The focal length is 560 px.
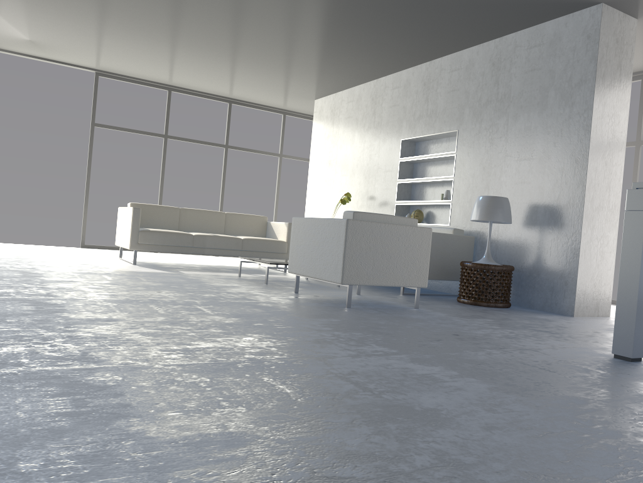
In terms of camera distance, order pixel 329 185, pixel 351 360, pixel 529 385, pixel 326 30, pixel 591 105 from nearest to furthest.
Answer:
1. pixel 529 385
2. pixel 351 360
3. pixel 591 105
4. pixel 326 30
5. pixel 329 185

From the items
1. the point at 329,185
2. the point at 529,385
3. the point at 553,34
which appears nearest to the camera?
the point at 529,385

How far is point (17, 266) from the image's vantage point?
4555 millimetres

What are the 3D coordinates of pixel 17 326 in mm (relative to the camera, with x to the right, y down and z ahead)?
(-1206, 338, 2213)

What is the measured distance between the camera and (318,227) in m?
4.00

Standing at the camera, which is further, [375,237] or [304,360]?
[375,237]

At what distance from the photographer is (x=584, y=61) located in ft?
14.8

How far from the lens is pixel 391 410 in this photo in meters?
1.54

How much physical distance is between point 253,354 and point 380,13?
3.90 meters

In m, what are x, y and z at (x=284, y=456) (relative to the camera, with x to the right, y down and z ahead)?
(-0.08, 0.45, 1.16)

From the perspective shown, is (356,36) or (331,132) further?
(331,132)

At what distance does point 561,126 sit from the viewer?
4.66m

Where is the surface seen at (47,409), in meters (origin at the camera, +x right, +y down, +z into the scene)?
(-0.65, 0.40, 1.31)

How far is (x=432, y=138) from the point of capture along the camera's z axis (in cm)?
629

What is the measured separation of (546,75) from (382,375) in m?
3.87

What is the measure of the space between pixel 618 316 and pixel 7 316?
2812mm

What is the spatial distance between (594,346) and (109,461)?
2702 mm

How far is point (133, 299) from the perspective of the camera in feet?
10.7

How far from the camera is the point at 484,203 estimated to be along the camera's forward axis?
4.70m

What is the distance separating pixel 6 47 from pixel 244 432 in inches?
297

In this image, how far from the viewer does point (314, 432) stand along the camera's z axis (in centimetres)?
132

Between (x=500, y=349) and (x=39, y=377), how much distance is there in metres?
1.97

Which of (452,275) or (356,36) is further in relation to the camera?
(356,36)
